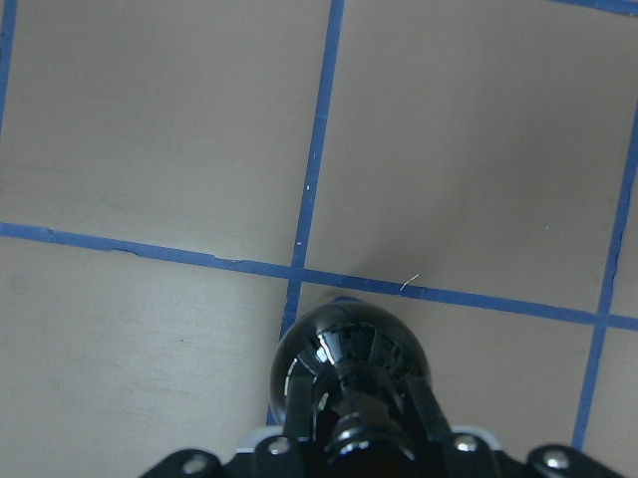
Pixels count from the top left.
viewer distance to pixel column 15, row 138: 34.9 centimeters.
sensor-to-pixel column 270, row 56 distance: 34.9 centimeters.
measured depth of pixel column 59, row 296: 35.6 centimeters.
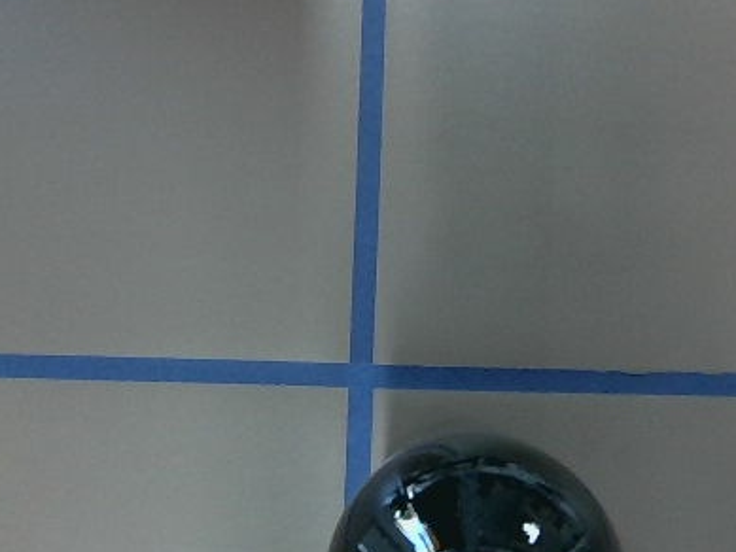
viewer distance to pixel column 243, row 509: 36.0 centimeters.
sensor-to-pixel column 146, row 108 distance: 38.1 centimeters.
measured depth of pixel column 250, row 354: 36.7 centimeters.
